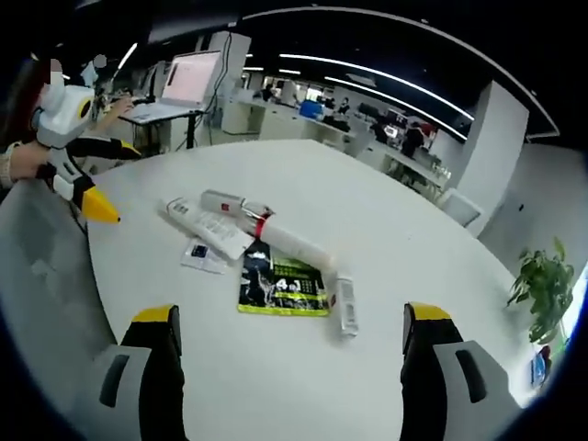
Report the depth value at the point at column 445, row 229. 25.0 inches
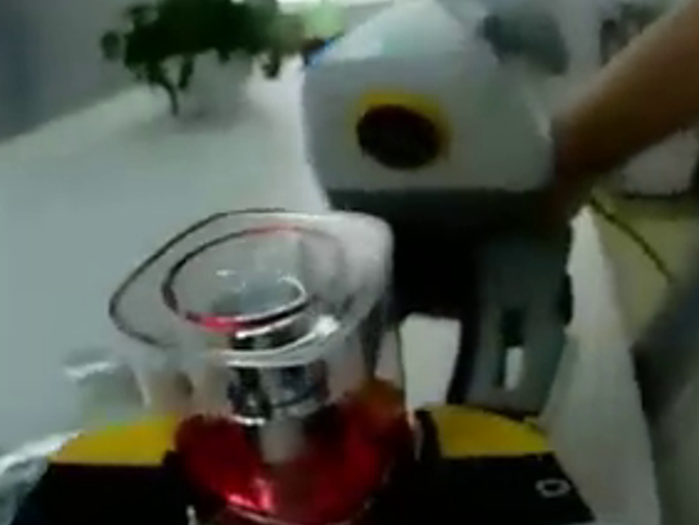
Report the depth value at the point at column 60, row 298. 15.8 inches
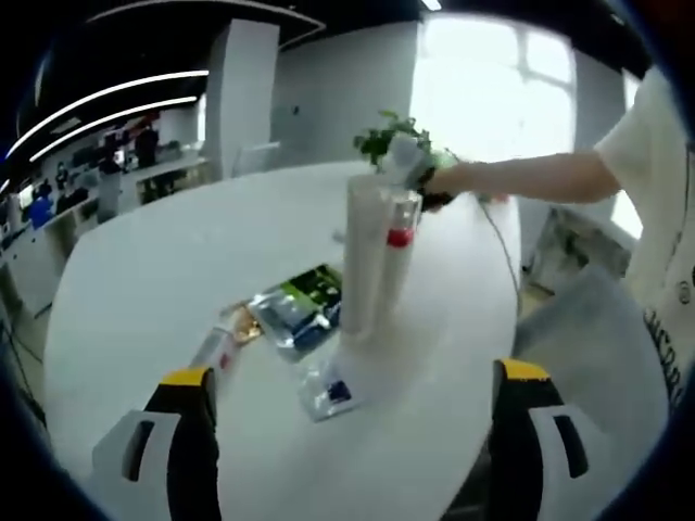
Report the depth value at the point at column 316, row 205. 26.4 inches
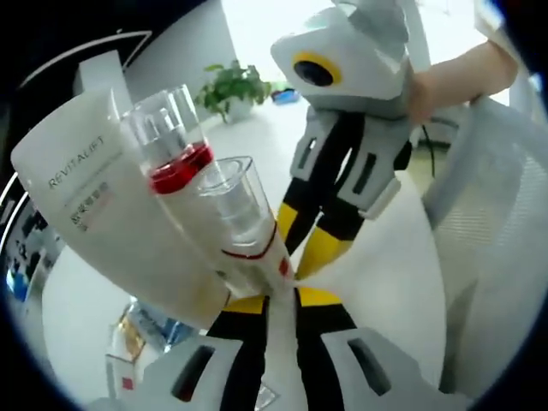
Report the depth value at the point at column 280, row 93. 39.3 inches
